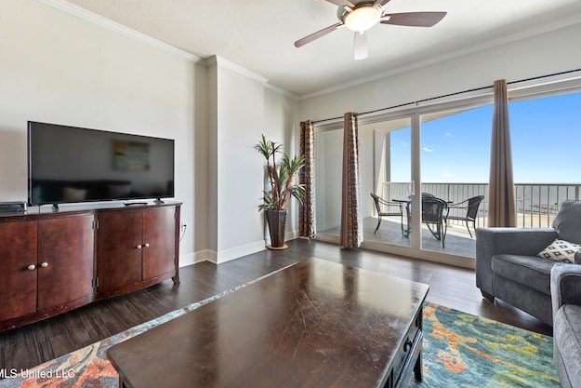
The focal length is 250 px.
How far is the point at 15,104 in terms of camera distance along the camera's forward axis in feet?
7.00

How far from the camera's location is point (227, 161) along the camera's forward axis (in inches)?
139

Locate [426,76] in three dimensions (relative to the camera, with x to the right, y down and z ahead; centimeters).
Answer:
(190, -164, 347)

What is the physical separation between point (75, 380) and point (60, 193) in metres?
1.47

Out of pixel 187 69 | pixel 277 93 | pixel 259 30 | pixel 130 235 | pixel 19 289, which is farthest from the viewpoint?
pixel 277 93

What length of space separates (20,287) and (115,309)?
651mm

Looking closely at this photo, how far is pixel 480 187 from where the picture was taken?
10.9 ft

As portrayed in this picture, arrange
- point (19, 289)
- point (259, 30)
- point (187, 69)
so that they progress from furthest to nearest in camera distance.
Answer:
point (187, 69) > point (259, 30) > point (19, 289)

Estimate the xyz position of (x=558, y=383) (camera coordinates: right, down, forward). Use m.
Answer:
(1.39, 0.99, 1.29)

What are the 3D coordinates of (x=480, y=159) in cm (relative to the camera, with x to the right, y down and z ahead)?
(249, -45, 326)

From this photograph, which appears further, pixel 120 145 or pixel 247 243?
pixel 247 243

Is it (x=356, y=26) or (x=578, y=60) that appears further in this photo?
(x=578, y=60)

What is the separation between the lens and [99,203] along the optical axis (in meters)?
2.65

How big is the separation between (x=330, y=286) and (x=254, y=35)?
283 cm

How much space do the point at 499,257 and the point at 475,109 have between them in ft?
6.87

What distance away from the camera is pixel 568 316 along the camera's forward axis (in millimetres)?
1181

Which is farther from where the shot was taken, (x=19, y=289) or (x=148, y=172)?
(x=148, y=172)

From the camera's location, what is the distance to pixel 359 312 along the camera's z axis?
1218mm

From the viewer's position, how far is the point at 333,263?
6.55 ft

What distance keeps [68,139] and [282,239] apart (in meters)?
2.93

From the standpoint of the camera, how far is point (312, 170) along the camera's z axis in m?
4.66

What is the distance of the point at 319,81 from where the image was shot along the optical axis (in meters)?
4.19

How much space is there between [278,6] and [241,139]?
178cm
